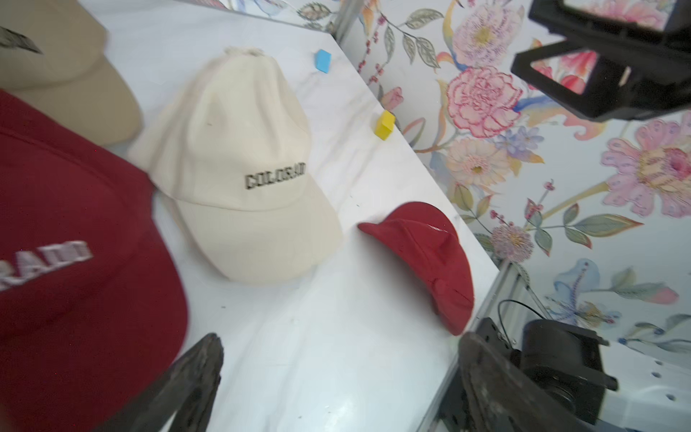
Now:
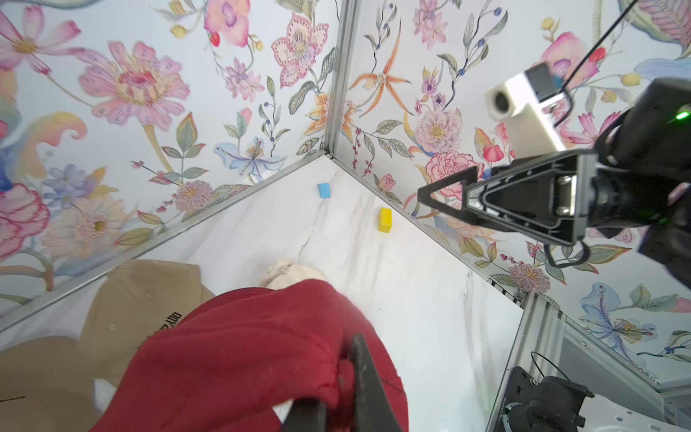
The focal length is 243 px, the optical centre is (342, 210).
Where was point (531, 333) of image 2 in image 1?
[501, 294]
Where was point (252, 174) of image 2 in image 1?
out of view
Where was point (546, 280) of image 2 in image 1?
[528, 248]
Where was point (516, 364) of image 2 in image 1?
[486, 316]
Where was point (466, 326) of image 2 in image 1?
hidden
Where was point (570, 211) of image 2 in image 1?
moved
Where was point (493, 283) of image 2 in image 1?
[475, 237]
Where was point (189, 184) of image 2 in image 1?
out of view
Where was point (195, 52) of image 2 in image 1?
out of view
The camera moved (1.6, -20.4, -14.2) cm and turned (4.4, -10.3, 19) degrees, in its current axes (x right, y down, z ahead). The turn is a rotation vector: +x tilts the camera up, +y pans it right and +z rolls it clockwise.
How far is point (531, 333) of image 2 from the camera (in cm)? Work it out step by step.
Same point in image 1: (501, 294)
Lens distortion: small, but non-square pixels can throw off triangulation
Depth ≈ 56.7 cm
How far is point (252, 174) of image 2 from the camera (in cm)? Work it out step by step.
Same point in image 1: out of view, so can't triangulate
Depth ≈ 72.5 cm
